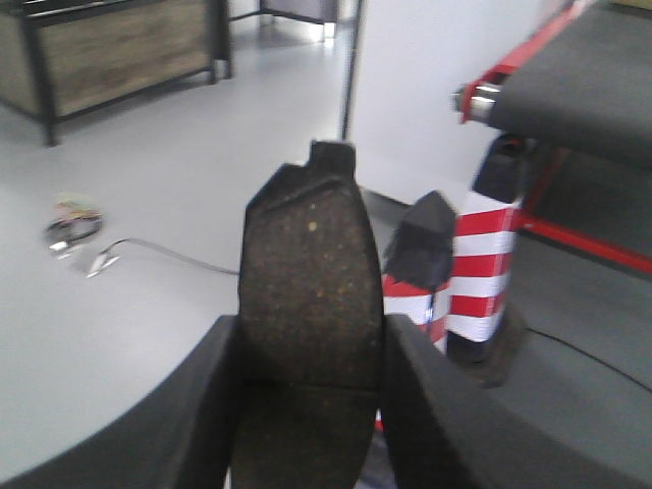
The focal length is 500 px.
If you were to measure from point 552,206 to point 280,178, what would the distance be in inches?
86.60

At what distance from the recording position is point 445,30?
4.959ft

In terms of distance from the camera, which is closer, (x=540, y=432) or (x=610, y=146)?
(x=540, y=432)

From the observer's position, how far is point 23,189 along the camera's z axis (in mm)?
2067

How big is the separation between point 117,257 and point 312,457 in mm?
1763

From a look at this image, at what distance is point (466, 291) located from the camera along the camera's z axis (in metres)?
1.331

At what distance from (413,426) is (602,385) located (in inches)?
61.93

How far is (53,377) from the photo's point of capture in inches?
52.72

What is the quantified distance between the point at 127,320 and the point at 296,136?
1.377 m

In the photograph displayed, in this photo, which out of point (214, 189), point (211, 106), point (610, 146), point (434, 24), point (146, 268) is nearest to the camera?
point (610, 146)

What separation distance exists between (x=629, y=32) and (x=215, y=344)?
5.324 ft

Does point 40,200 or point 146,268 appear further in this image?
point 40,200

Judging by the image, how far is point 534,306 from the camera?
1.634 meters

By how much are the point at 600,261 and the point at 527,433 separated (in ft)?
6.605

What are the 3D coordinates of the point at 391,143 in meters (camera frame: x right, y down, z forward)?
(0.284, -0.289, 1.824)

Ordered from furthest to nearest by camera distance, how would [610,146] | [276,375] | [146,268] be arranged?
[146,268]
[610,146]
[276,375]

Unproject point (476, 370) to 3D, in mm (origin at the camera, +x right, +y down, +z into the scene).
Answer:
(440, 401, 1365)

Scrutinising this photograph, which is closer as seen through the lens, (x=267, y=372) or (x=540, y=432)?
(x=540, y=432)

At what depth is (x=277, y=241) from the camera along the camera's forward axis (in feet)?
0.389

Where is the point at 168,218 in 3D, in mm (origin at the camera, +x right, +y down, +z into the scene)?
(-562, -15, 1946)

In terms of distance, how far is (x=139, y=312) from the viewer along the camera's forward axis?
1.542 m

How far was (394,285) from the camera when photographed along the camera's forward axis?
3.244ft

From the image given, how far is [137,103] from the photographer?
9.177ft
